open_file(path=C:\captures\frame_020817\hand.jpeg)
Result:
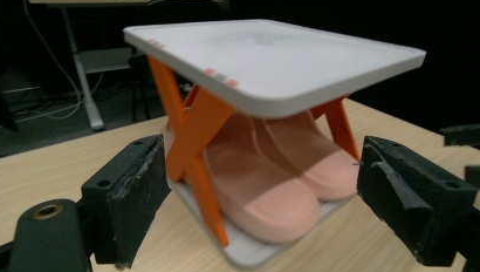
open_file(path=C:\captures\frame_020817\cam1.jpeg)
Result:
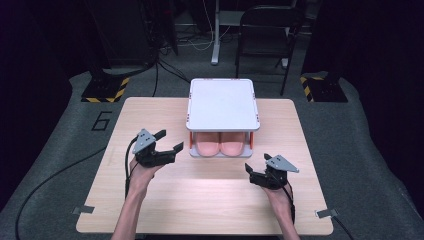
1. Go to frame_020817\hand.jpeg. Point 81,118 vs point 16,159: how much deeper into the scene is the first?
Close to 142.6 centimetres.
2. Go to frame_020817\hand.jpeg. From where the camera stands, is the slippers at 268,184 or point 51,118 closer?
The slippers at 268,184.
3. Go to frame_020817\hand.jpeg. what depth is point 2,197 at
Depth: 29.9 centimetres.
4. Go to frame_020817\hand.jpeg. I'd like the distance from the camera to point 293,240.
It's 23.7 centimetres away.
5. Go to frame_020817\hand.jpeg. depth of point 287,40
I'd estimate 29.3 centimetres.
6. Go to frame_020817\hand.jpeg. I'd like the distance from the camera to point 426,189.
Around 6.7 centimetres.
